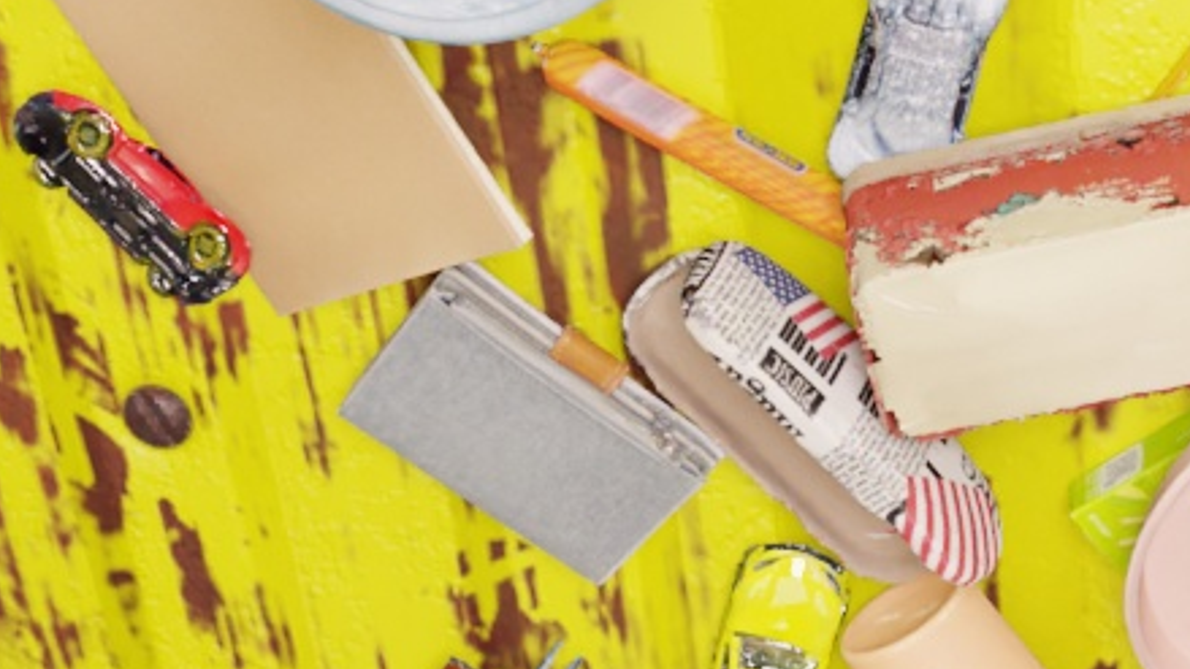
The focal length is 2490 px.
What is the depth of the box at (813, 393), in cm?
92.9
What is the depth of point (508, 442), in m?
0.957
